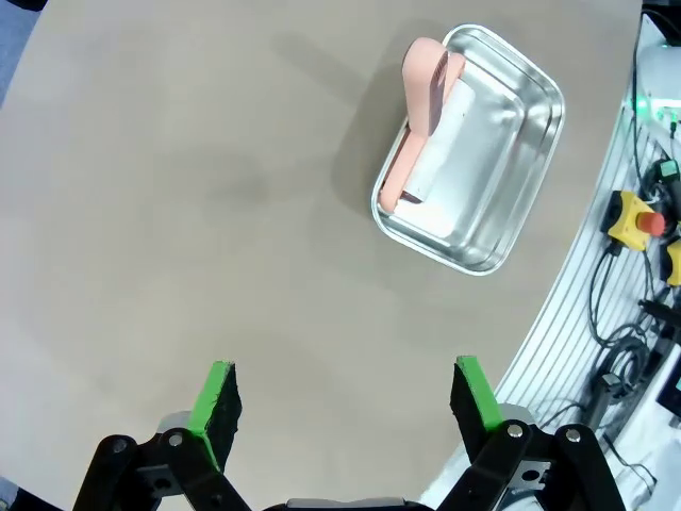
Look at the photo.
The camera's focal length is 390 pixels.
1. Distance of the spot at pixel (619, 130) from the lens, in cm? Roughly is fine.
The spot at pixel (619, 130) sits about 52 cm away.
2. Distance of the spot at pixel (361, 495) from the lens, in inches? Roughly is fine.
About 16 in from the camera.
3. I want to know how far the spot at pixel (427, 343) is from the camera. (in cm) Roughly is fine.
It's 37 cm away.
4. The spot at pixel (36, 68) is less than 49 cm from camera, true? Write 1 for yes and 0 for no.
1
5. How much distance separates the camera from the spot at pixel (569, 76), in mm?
Roughly 327 mm from the viewpoint.
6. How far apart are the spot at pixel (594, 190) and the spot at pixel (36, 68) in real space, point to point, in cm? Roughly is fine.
About 58 cm apart.
